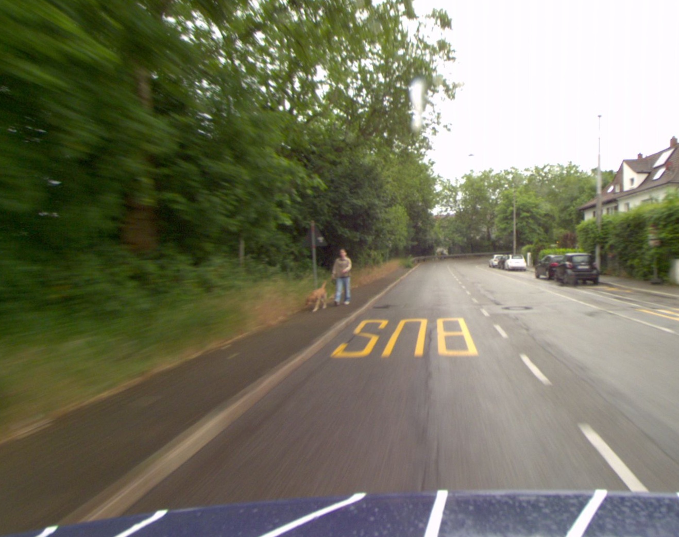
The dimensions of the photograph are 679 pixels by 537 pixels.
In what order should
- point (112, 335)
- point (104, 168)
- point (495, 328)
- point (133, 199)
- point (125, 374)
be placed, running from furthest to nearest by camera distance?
point (495, 328) > point (133, 199) > point (112, 335) > point (104, 168) > point (125, 374)

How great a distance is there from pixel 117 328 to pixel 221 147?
4.87 meters

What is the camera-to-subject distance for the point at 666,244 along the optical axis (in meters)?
17.6

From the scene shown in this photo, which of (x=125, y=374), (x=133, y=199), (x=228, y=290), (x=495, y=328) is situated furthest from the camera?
(x=228, y=290)

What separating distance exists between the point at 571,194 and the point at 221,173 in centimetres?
7546

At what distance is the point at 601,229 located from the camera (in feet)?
84.3

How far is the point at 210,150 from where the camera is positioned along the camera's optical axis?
11.2 meters

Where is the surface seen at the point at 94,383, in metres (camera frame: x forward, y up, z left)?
(6.18, -1.30, 2.67)

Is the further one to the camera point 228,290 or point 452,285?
point 452,285

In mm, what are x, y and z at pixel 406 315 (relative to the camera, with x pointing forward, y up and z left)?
(12626, -1280, -1923)

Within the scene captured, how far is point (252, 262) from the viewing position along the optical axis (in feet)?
60.5

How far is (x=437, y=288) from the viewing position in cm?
2027

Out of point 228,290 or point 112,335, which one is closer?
point 112,335

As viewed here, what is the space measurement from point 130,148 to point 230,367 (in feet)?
11.0

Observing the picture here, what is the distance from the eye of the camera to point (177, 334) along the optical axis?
7598 millimetres

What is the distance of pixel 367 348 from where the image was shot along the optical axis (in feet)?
28.6

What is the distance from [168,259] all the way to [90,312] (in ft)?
7.63

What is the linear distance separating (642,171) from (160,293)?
4623 cm

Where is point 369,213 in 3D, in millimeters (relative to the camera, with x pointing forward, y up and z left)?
(21328, 2512, -1550)

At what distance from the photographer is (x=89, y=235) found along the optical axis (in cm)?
795

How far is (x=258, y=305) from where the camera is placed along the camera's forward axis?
1077 cm

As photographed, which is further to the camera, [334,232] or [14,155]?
[334,232]

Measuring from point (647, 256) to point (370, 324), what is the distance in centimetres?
1574
